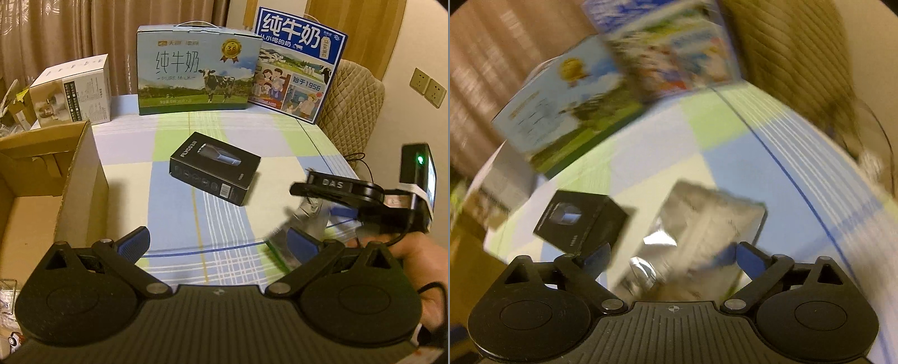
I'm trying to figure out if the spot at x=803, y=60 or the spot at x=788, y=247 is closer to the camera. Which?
the spot at x=788, y=247
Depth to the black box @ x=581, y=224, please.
21.9 centimeters
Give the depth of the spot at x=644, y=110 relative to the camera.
40.9 centimeters
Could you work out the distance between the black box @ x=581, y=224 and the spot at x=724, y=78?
34.0 centimeters
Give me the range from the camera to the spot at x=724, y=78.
33.9 centimeters
